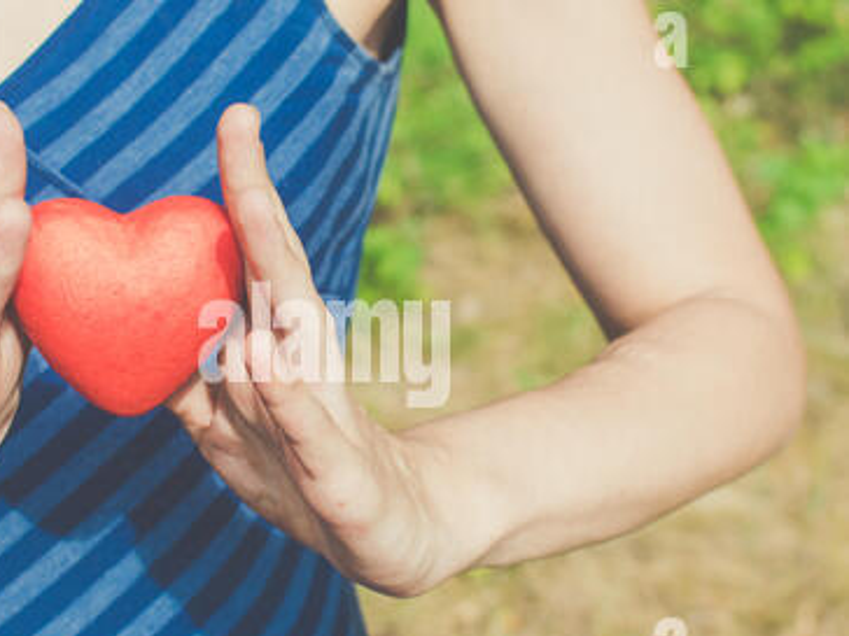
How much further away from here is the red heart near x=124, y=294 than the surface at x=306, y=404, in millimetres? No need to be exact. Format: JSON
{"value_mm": 89}

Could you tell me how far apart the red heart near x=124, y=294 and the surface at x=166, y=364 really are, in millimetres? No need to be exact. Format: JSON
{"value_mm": 29}

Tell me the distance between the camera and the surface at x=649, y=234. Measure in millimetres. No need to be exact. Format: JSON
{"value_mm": 666}

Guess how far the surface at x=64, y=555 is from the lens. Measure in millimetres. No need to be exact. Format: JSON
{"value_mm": 650}

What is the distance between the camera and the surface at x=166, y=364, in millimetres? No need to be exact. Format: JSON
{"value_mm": 600}

